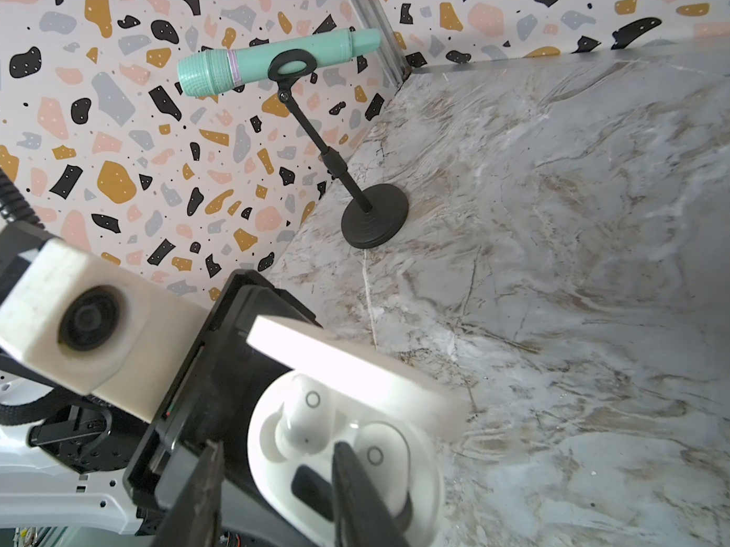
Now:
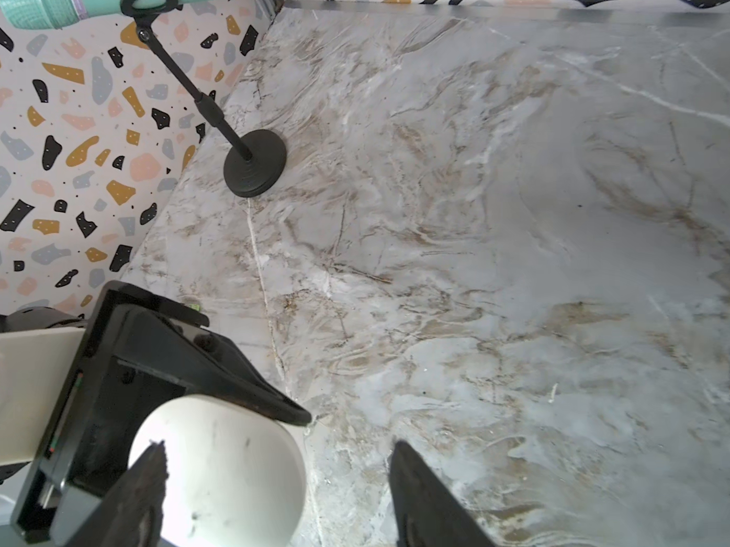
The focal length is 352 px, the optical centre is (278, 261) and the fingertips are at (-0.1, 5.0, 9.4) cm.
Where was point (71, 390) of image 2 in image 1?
[193, 360]
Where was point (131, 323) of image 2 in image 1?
[253, 298]
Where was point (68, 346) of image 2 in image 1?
[196, 317]
